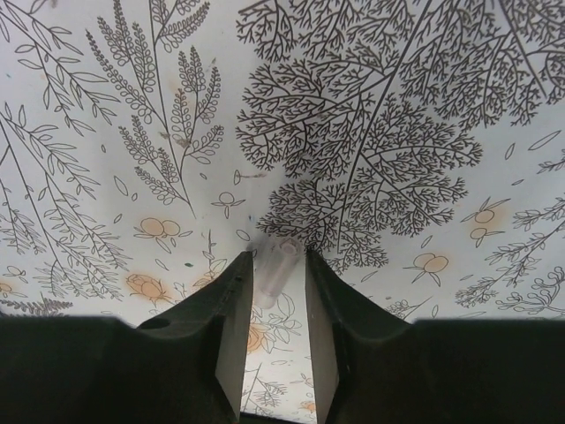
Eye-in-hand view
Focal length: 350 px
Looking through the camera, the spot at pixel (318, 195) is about 0.127 m away.
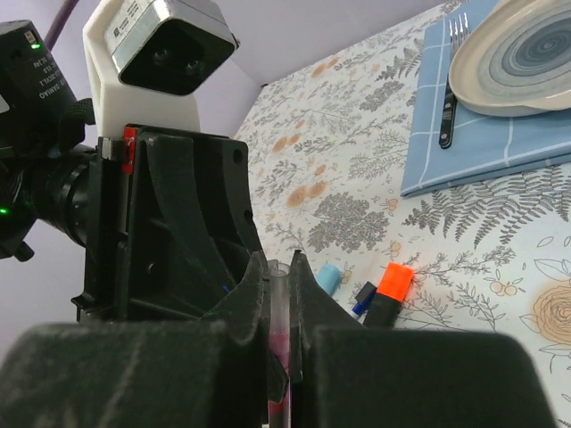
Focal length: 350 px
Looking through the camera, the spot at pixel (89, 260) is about 0.161 m away.
